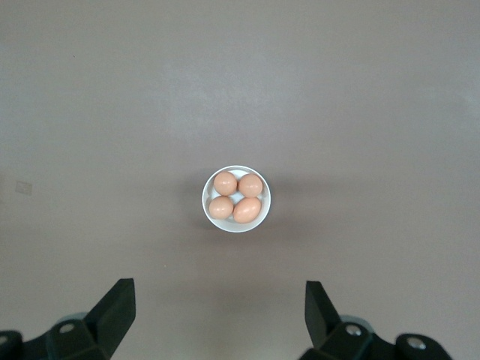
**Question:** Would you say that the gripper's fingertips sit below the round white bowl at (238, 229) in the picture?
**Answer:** Yes.

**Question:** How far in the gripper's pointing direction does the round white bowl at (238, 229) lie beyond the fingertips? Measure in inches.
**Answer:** Around 13.8 in.

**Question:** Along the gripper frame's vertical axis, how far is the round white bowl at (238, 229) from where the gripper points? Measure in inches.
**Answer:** 2.6 in down.

